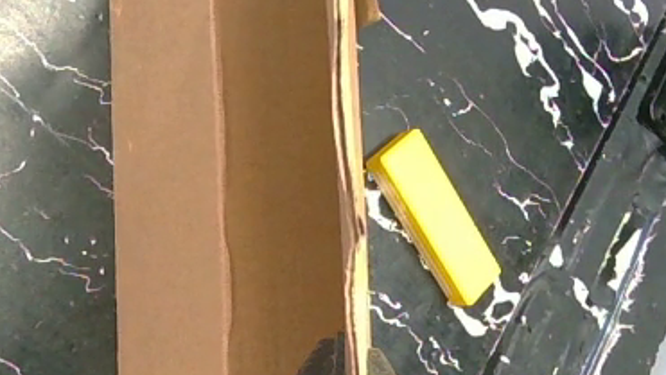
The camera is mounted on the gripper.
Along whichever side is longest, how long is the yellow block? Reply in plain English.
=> My estimate is 8.8 centimeters.
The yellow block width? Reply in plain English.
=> 3.1 centimeters
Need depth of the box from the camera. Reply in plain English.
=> It's roughly 18.7 centimeters from the lens.
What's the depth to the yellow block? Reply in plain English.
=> The depth is 33.2 centimeters.
